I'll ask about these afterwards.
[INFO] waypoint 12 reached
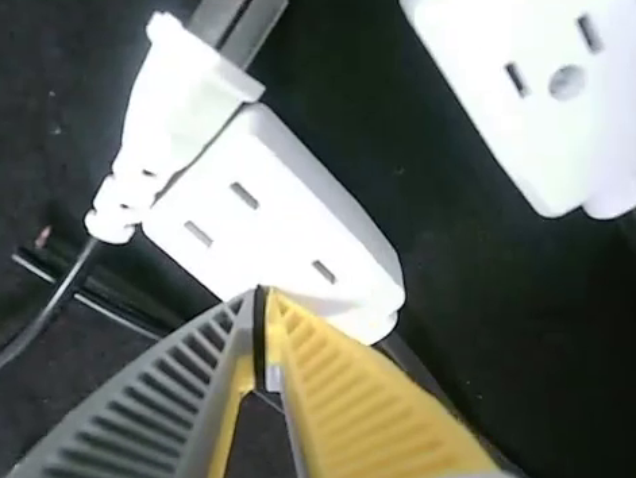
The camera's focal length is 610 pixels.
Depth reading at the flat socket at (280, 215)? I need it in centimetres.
10.7cm
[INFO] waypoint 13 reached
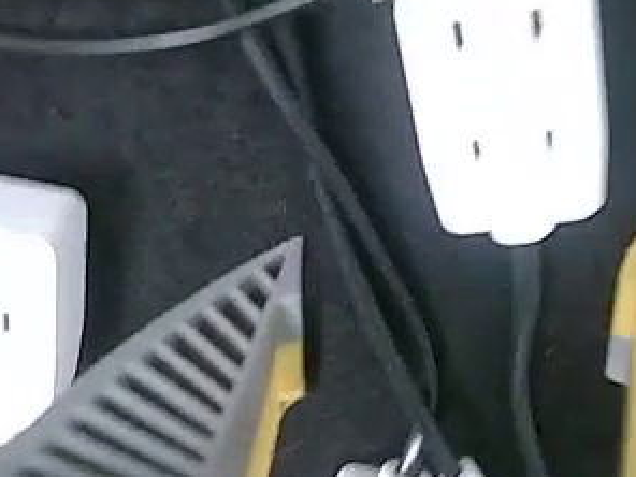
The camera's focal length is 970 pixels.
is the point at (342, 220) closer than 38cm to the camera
yes
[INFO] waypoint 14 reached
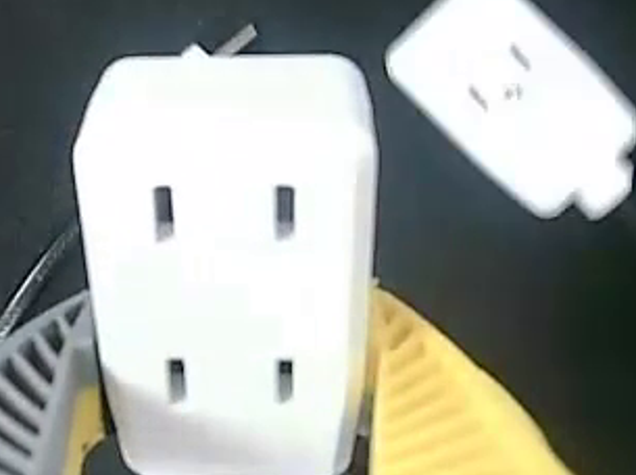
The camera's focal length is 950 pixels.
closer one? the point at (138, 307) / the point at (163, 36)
the point at (138, 307)
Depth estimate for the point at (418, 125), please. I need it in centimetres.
22.1cm
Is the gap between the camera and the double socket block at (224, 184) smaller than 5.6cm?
no
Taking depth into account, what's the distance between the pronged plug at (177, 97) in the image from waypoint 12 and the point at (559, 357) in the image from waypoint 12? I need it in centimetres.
10.6cm
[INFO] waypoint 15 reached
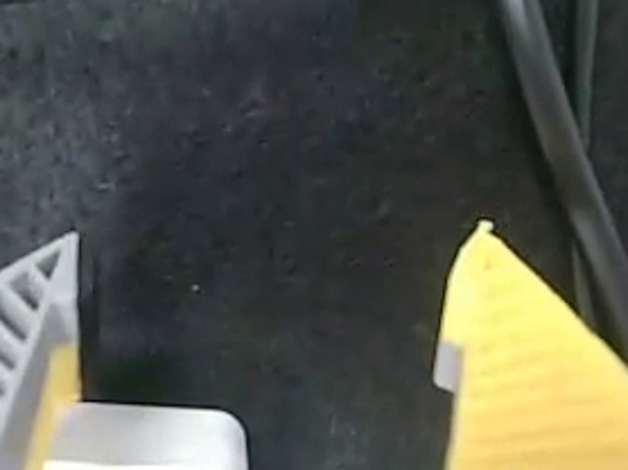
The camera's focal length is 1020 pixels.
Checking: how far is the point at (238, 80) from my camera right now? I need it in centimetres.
12.6cm
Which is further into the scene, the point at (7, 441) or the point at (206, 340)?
the point at (206, 340)
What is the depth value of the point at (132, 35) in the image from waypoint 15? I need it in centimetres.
12.2cm
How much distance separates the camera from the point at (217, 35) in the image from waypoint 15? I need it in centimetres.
12.4cm
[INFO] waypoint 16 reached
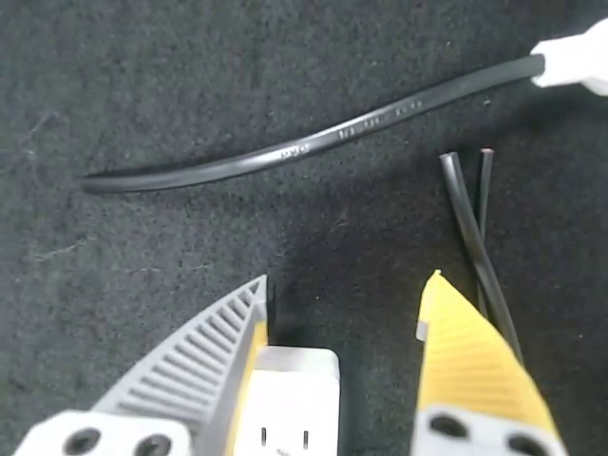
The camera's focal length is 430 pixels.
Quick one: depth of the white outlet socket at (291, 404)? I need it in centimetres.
11.7cm
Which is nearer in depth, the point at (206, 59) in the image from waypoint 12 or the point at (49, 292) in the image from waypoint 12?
the point at (206, 59) in the image from waypoint 12
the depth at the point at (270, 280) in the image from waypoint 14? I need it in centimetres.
11.1cm
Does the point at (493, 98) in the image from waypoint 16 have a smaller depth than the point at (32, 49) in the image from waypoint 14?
yes
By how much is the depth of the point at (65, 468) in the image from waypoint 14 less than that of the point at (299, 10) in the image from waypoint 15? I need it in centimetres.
2.4cm
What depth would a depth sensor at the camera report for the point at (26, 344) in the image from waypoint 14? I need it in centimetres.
11.1cm
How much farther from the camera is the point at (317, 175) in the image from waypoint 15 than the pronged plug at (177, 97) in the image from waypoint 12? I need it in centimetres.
3.7cm
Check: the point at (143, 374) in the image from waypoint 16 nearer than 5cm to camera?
no
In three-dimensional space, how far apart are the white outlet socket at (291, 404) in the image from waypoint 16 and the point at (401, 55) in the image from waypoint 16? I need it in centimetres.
10.0cm
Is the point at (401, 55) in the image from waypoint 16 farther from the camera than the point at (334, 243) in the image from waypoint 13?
no
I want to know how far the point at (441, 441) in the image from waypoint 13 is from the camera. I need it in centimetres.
21.2cm
